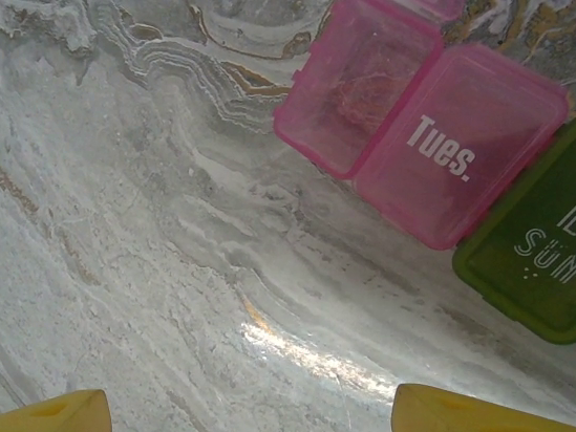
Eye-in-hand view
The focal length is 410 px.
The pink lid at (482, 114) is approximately 2.8 centimetres in width.
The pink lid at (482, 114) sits 8.5 centimetres from the camera.
